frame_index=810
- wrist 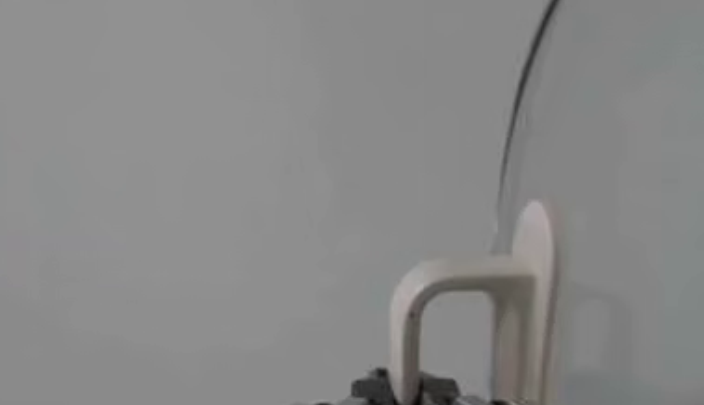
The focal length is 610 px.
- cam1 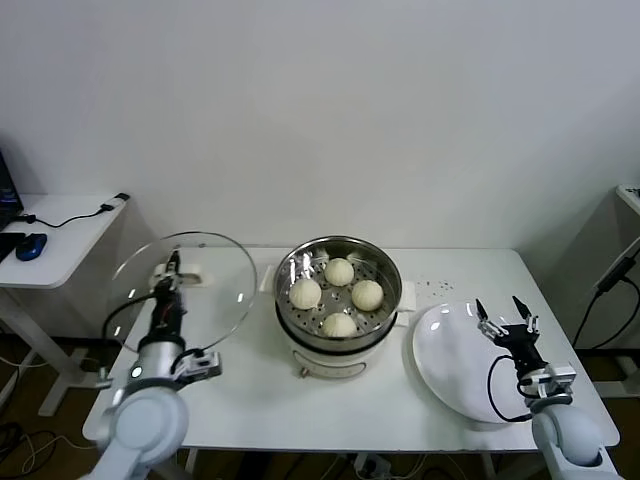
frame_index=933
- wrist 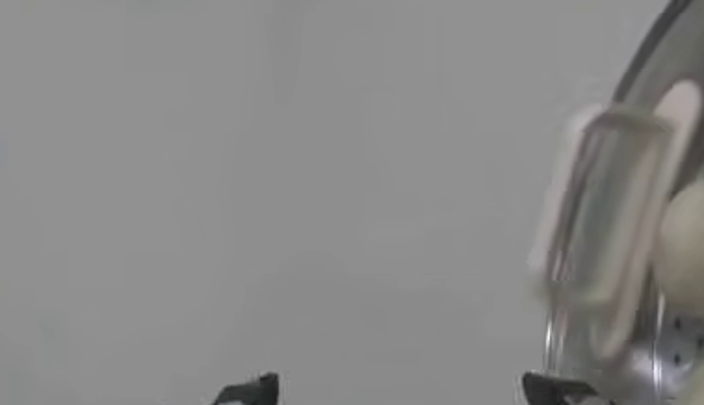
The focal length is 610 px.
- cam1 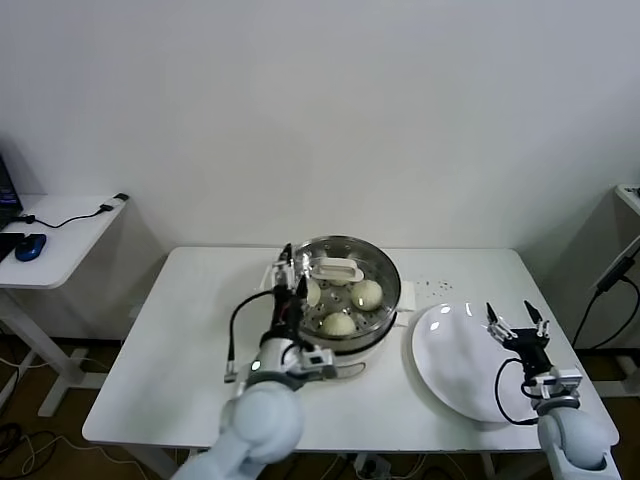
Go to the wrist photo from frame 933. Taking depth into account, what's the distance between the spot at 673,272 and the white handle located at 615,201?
A straight line from the spot at 673,272 to the white handle located at 615,201 would be 6.9 centimeters long.
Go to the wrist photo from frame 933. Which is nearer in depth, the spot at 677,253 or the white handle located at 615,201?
Checking the spot at 677,253 against the white handle located at 615,201, the one with less depth is the spot at 677,253.
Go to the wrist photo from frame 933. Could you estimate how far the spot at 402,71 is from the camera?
The depth of the spot at 402,71 is 57.8 centimeters.
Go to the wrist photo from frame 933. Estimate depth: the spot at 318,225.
The spot at 318,225 is at a depth of 57.5 centimeters.
